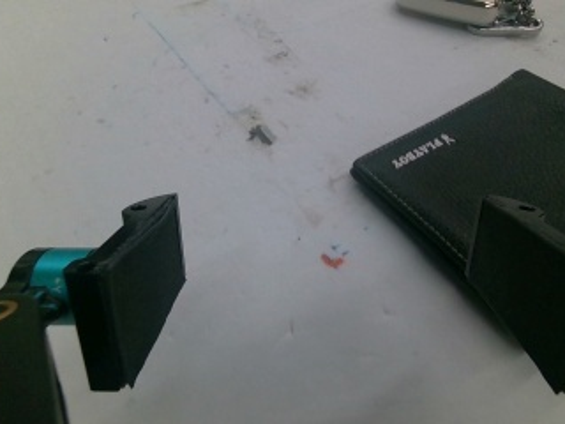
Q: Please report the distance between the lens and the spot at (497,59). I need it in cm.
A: Approximately 22.8 centimeters.
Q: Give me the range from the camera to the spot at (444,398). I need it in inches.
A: Approximately 4.8 inches.
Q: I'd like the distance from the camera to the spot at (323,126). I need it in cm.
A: Approximately 20.1 centimeters.
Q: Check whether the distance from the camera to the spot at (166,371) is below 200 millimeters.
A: Yes.
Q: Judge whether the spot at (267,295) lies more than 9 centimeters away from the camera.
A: Yes.
